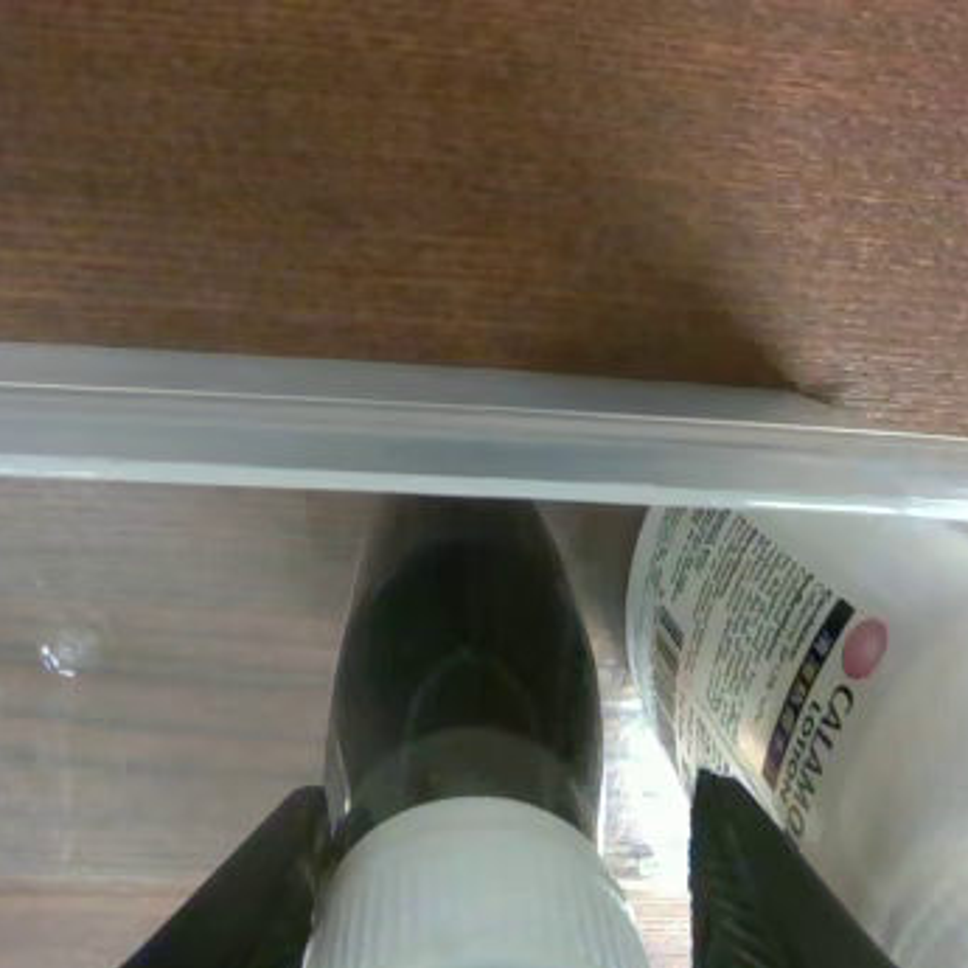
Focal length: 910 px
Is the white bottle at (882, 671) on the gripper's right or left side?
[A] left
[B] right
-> B
